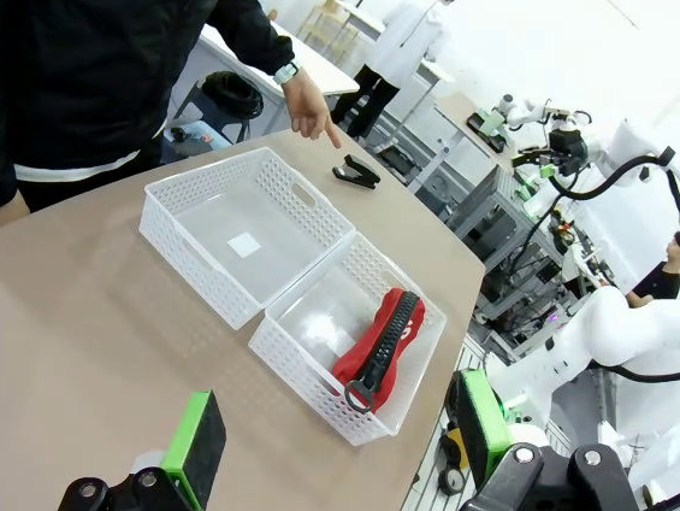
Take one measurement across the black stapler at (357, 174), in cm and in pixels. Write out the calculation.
Actual size ~ 8.6 cm
Endpoints: (344, 166), (375, 185)
Size in the image = sqrt((375 - 344)**2 + (185 - 166)**2) = 36 px
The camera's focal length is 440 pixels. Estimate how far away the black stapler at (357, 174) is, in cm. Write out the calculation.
Depth = focal length * actual size / size in the image = 440 * 8.6 / 36 = 105.1 cm
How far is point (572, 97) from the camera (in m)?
2.83
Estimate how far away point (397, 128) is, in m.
3.85
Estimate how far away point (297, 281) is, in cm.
55.9
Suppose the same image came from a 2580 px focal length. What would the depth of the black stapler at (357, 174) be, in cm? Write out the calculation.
Depth = focal length * actual size / size in the image = 2580 * 8.6 / 36 = 616.3 cm
